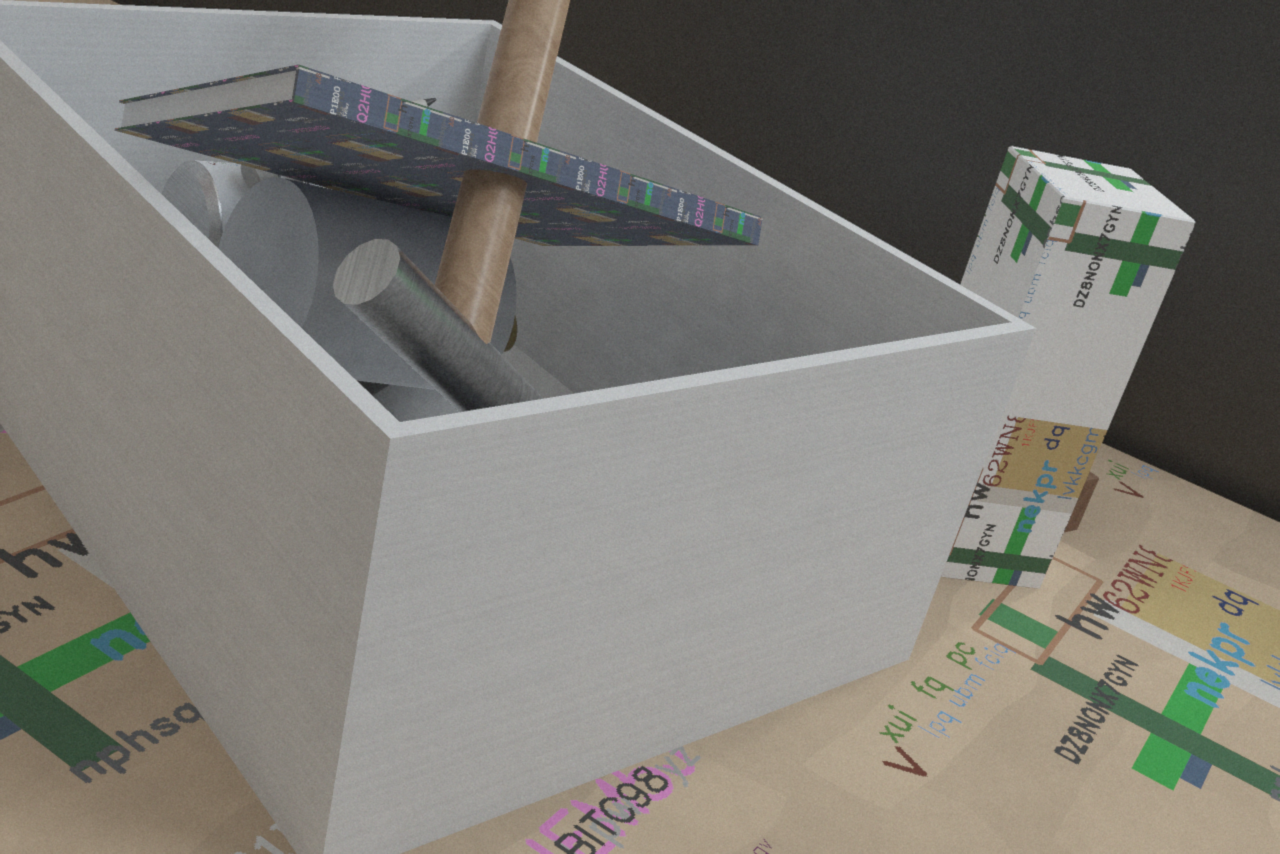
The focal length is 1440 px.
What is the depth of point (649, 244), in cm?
68.3
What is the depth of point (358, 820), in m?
0.468
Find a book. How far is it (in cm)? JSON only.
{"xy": [422, 159], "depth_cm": 55.2}
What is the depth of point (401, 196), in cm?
65.5
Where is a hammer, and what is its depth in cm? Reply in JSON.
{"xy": [474, 240], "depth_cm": 53.8}
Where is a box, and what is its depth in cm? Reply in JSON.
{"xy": [1090, 335], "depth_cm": 67.2}
